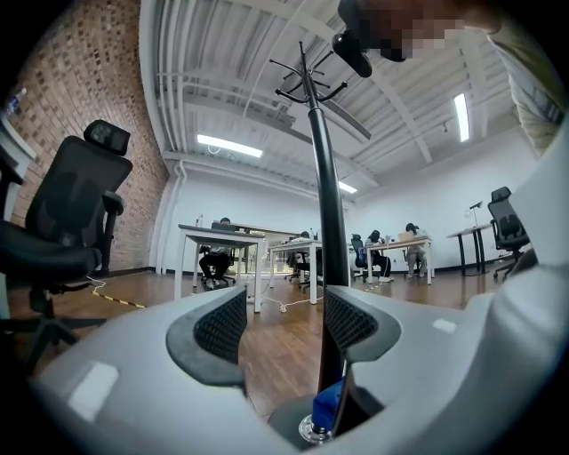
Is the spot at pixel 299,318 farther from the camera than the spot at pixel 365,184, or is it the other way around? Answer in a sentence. Of the two, the spot at pixel 299,318 and the spot at pixel 365,184, the farther is the spot at pixel 365,184.
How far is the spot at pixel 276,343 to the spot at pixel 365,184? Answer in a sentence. In the real scene, the spot at pixel 276,343 and the spot at pixel 365,184 are separated by 4.52 m, point to point.
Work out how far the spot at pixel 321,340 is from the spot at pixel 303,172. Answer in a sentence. The real-world distance between the spot at pixel 321,340 and the spot at pixel 303,172 is approximately 3.77 m.
